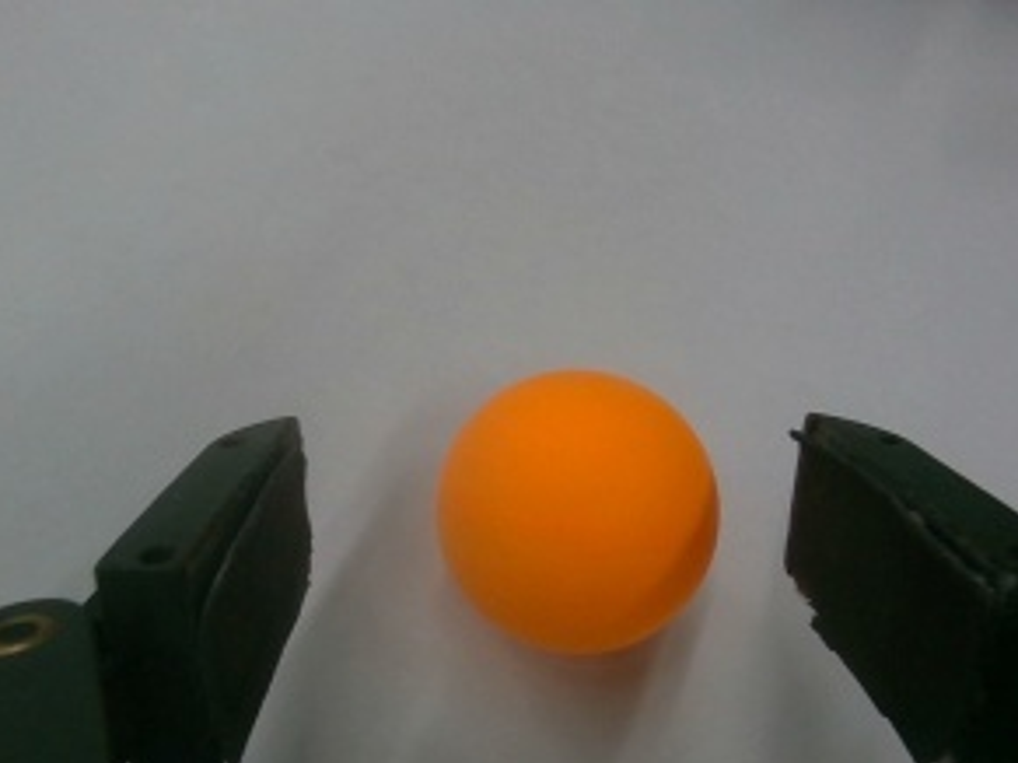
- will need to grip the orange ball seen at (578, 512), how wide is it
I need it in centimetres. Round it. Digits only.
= 4
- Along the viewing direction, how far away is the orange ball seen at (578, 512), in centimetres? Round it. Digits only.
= 10
